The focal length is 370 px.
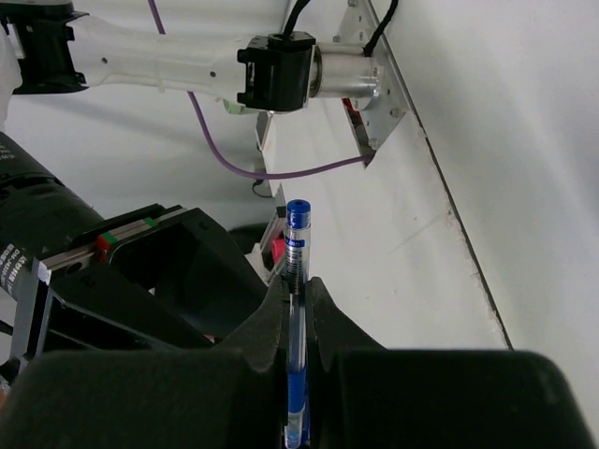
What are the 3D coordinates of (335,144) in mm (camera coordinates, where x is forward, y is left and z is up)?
(605, -48, 139)

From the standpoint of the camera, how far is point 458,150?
0.36m

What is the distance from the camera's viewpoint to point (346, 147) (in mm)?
569

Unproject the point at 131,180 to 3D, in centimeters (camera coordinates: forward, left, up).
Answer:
(122.8, 58.6, 16.4)

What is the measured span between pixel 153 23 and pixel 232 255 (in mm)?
725

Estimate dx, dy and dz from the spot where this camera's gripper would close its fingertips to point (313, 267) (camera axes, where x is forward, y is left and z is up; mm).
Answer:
(629, -17, -58)

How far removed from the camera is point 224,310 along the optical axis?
18.6cm

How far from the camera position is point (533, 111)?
0.28m

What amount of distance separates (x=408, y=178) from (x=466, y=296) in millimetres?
148

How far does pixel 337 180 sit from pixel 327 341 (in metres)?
0.55

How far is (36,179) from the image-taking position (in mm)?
191

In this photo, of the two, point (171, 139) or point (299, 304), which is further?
point (171, 139)

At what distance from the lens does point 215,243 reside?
18.6 centimetres

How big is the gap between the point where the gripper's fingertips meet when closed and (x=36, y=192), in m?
0.15

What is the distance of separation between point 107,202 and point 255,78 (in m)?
1.10

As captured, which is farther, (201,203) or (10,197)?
(201,203)

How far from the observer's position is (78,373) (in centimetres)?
3.3

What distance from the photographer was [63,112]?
93.0 cm

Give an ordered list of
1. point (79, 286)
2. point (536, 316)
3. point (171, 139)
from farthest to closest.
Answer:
point (171, 139), point (536, 316), point (79, 286)

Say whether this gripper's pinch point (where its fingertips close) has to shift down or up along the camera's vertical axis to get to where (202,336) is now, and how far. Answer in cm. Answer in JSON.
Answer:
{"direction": "down", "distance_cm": 2.0}

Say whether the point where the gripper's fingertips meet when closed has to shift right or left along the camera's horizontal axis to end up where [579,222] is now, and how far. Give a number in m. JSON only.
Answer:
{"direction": "right", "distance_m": 0.194}

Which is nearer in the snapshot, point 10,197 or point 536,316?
point 10,197

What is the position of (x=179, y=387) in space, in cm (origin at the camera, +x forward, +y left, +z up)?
(3.2, 1.1, -1.4)

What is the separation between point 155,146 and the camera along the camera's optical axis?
1125 millimetres

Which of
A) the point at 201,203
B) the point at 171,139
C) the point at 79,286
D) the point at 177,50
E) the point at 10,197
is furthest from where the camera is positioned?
the point at 201,203

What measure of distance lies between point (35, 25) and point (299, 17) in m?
0.44
